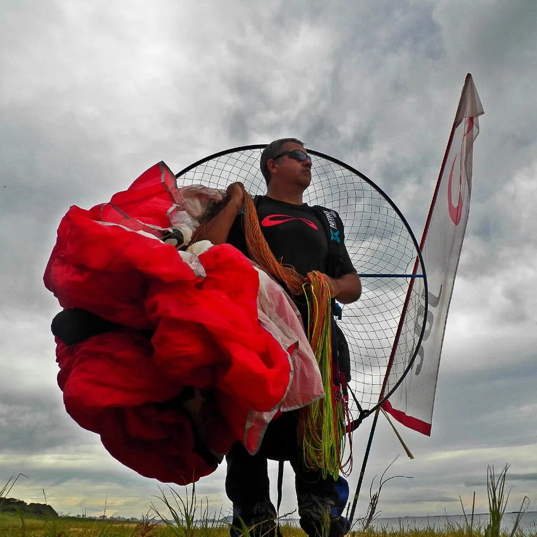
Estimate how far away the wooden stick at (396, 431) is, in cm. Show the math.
Edge pixels: (382, 408), (412, 459)
Physical span ≈ 42.4 cm
Span in pixels = √((412 - 382)² + (459 - 408)²) = 59 px
Focal length ≈ 560 px
Distance = focal length · physical span / span in pixels = 560 · 42.4 / 59 = 402.4 cm
